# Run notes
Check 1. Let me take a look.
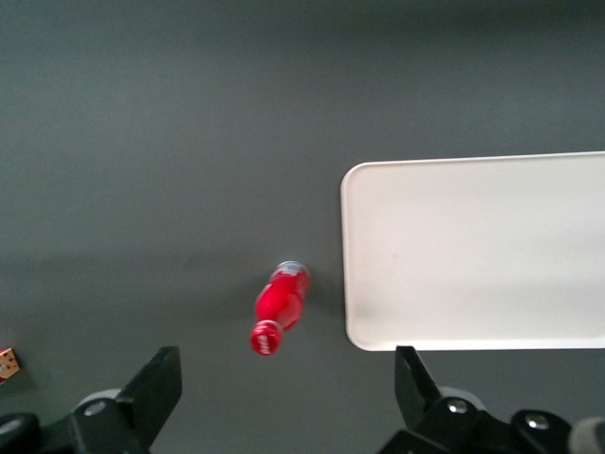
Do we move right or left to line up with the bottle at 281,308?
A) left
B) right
A)
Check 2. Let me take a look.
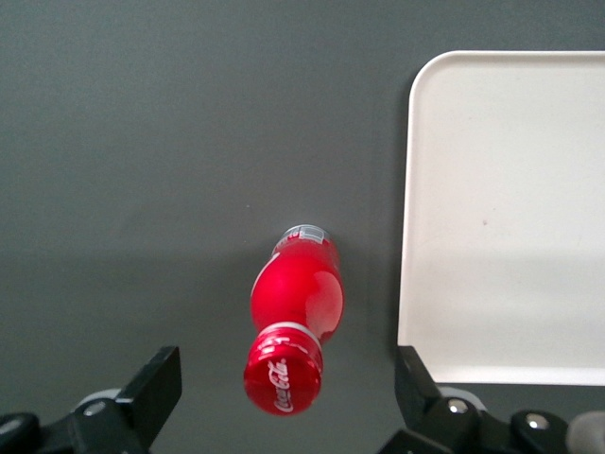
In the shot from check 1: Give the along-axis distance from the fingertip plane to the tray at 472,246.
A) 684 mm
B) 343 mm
B)
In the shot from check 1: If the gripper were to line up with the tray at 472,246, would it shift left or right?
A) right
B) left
A)
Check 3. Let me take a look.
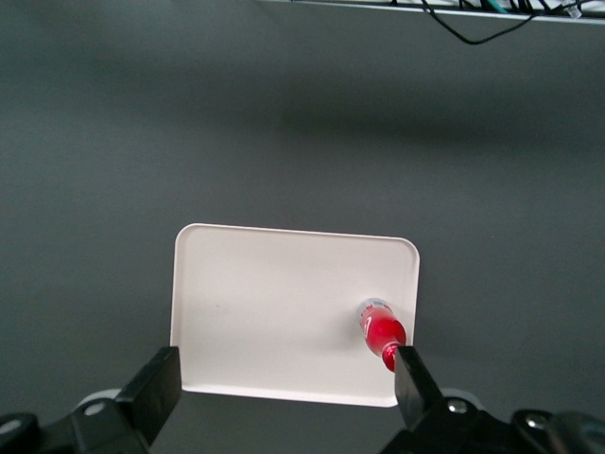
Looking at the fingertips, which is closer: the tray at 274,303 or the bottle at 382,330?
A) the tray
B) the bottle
B)
